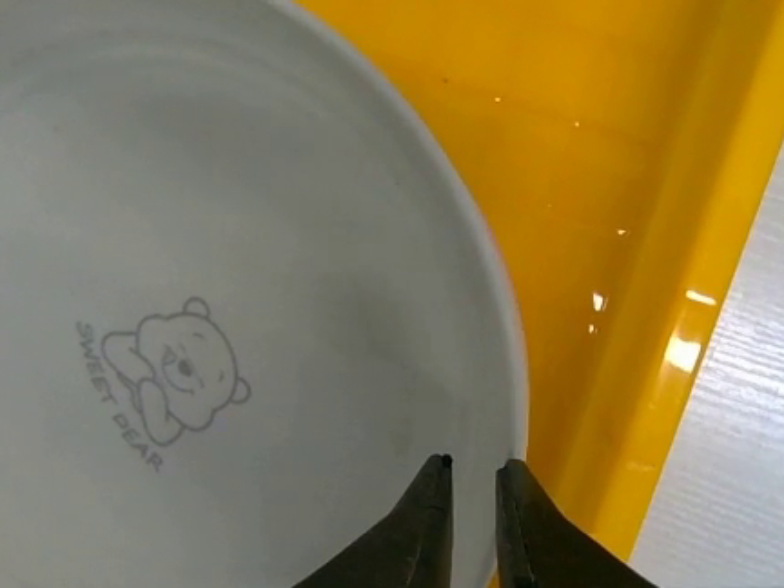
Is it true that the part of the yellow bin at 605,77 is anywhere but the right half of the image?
no
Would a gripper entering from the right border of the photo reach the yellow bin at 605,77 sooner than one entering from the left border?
yes
